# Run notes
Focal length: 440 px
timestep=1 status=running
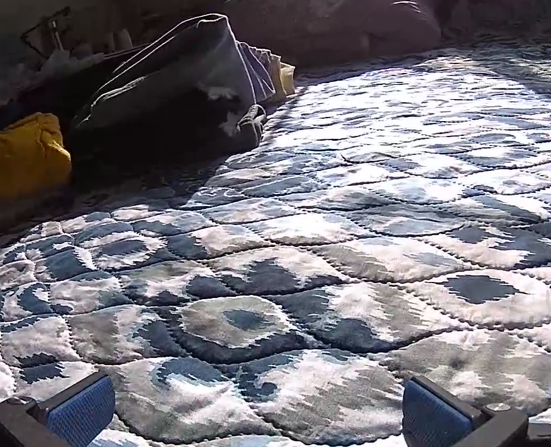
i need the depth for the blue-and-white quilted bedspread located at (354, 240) 249 mm.
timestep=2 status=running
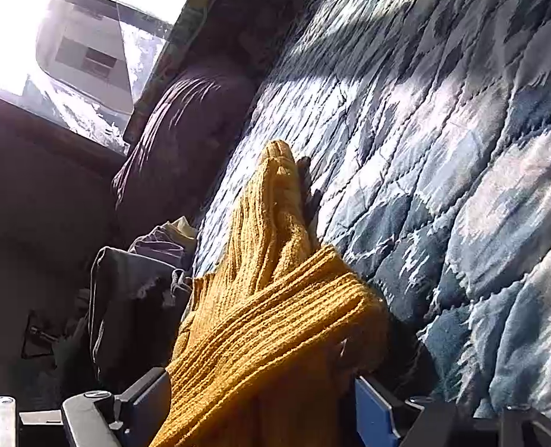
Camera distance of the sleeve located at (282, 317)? 162 mm.
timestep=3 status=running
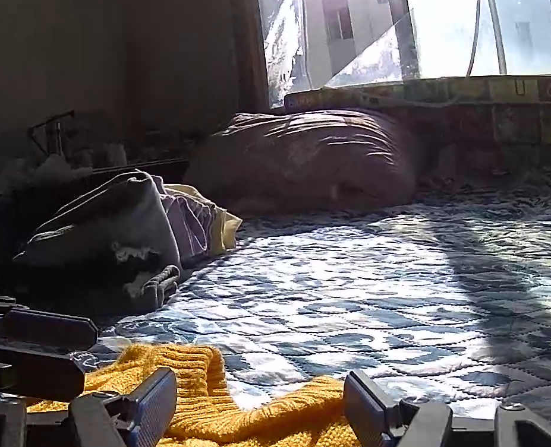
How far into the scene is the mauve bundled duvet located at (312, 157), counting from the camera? 1214 mm.
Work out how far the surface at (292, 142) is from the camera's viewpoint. 1246 mm.
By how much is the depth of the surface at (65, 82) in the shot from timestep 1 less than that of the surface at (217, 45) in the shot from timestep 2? 483 mm.
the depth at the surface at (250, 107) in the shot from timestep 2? 1259 mm.
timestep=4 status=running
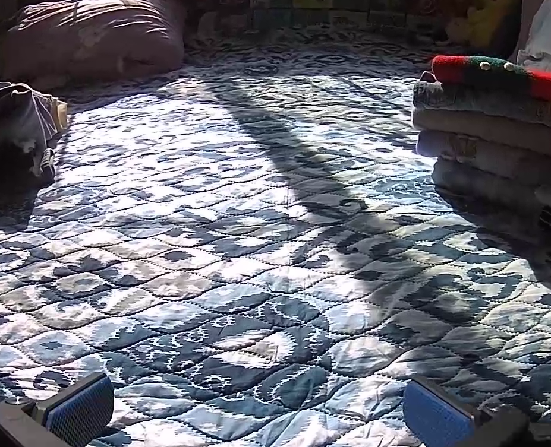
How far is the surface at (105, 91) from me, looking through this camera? 1228 mm.
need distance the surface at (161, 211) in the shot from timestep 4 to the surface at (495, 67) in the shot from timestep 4 492 mm.
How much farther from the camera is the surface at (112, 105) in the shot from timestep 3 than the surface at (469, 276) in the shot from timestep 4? 1668 mm.
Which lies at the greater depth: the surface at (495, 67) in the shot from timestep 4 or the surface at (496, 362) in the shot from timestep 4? The surface at (495, 67) in the shot from timestep 4.
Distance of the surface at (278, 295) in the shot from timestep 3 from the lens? 509 mm.
